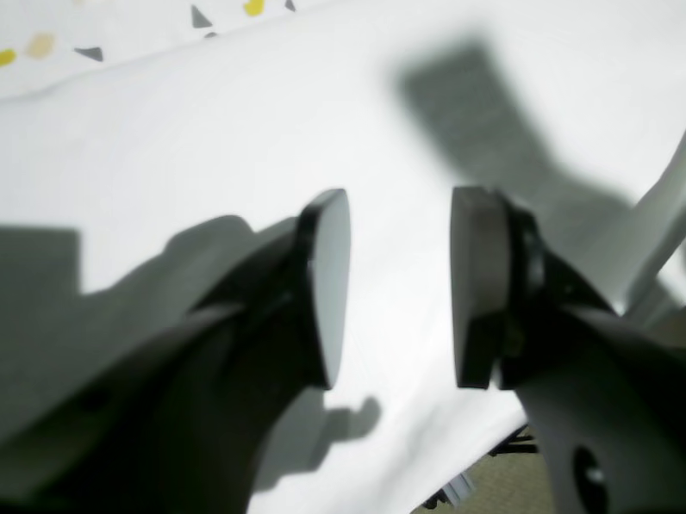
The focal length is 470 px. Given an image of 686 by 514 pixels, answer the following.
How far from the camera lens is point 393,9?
204 millimetres

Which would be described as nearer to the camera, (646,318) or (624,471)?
(624,471)

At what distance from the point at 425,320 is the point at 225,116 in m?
0.112

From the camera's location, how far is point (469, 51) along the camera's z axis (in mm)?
209

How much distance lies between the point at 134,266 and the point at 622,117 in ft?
0.768

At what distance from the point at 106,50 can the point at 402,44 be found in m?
0.114

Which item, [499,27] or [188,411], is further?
[499,27]

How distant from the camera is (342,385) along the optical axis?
0.186 m

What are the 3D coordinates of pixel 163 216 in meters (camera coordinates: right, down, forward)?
(-0.063, -0.014, 0.178)

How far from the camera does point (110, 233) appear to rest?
0.571 ft

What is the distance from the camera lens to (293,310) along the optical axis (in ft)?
0.292

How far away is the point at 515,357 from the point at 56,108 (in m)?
0.172

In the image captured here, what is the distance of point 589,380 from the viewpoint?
6.5 cm

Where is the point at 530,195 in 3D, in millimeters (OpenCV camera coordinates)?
(87, -29, 208)

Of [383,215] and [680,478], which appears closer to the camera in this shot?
[680,478]

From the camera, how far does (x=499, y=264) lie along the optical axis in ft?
0.276

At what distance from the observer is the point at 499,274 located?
0.083 m

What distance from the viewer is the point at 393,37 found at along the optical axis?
20.3cm

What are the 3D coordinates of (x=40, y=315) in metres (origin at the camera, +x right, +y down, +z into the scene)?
(-0.097, 0.019, 0.168)

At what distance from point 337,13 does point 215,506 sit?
188 mm

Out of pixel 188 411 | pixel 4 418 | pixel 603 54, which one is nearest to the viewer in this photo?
pixel 188 411

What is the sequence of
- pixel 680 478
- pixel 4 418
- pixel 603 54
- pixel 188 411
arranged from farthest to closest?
pixel 603 54
pixel 4 418
pixel 188 411
pixel 680 478

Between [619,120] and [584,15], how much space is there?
2.24 inches
